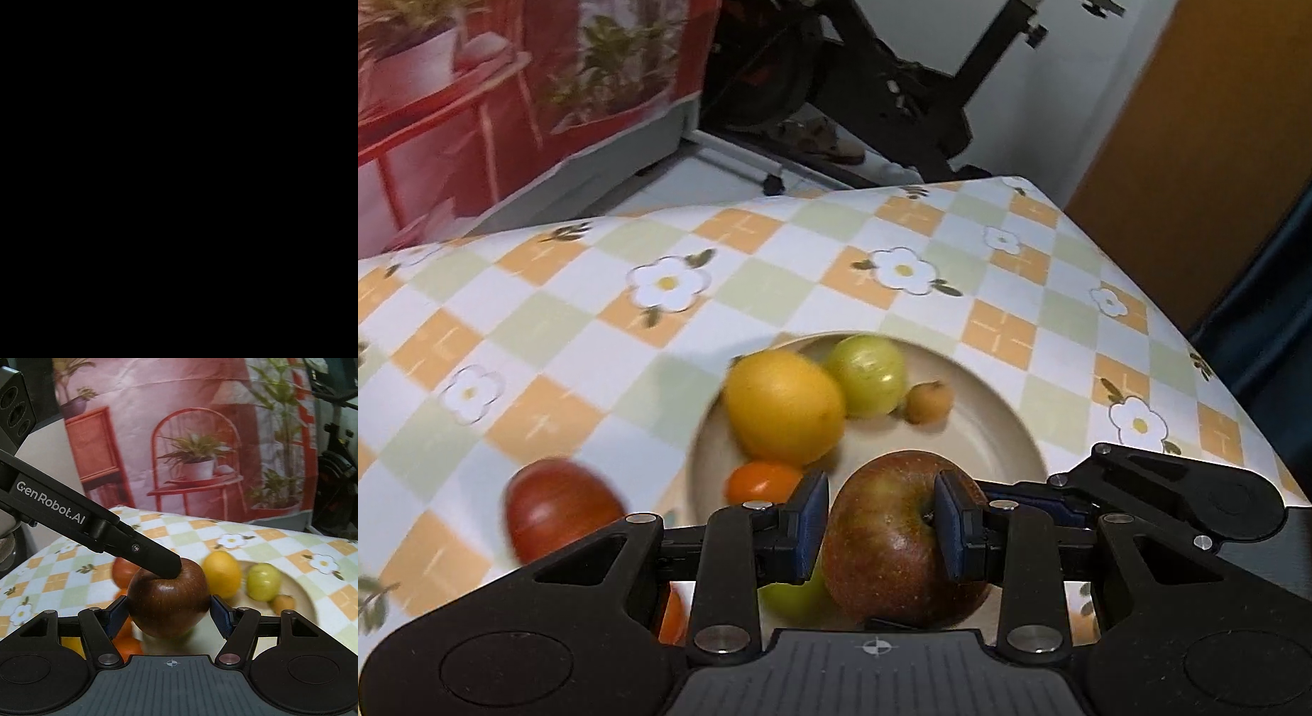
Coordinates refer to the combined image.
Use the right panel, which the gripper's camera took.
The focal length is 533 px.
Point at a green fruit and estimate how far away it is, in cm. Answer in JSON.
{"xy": [869, 374], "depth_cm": 28.7}
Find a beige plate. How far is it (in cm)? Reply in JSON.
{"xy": [1003, 416], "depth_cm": 31.6}
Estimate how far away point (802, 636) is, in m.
0.062
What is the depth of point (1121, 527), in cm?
9.0
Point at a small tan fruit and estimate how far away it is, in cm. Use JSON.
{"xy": [928, 401], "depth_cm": 30.7}
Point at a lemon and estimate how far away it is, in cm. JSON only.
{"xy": [787, 406], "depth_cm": 24.5}
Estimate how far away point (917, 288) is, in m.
0.409
